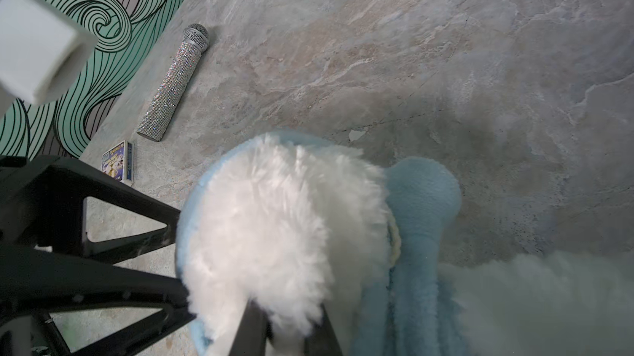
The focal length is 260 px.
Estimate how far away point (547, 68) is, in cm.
26.2
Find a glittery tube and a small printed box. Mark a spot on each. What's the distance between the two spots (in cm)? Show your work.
Glittery tube: at (153, 126), depth ~ 44.7 cm
Small printed box: at (117, 159), depth ~ 46.2 cm
Offset across the image ~ 9.0 cm
Depth offset = 46.2 - 44.7 = 1.5 cm
Total distance = sqrt(offset across the image**2 + depth offset**2) = sqrt(9.0**2 + 1.5**2) = 9.1 cm
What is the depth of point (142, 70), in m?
0.601
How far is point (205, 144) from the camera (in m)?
0.416
